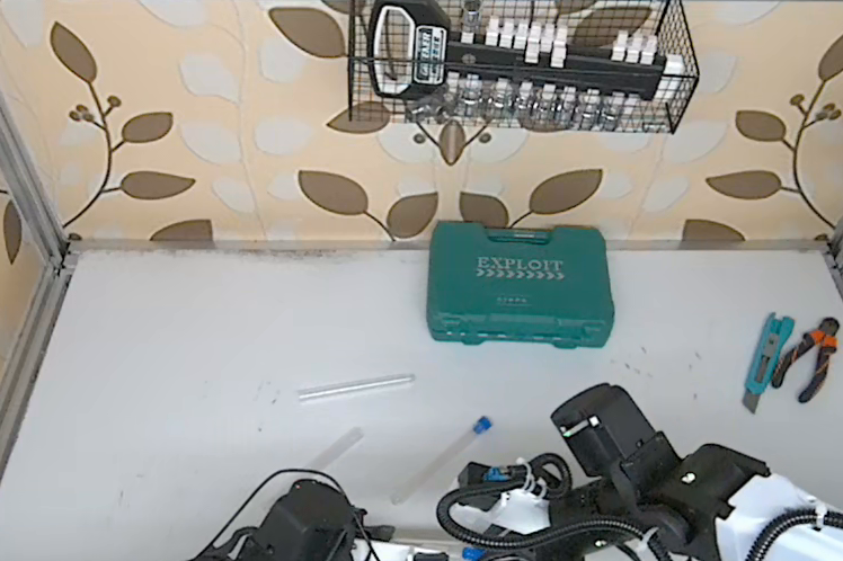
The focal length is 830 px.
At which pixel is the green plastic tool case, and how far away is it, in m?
(566, 299), 1.110 m
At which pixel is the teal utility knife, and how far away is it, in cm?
(773, 336), 111.2 cm
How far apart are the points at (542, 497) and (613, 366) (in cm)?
44.1
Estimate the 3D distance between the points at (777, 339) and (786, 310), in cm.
6.2
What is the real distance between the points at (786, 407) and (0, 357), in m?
1.047
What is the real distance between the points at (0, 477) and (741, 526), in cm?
83.7
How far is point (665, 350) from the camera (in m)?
1.110
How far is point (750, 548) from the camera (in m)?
0.558
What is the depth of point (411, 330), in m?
1.123
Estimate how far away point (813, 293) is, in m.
1.170
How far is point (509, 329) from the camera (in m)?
1.088
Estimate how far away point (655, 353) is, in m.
1.108
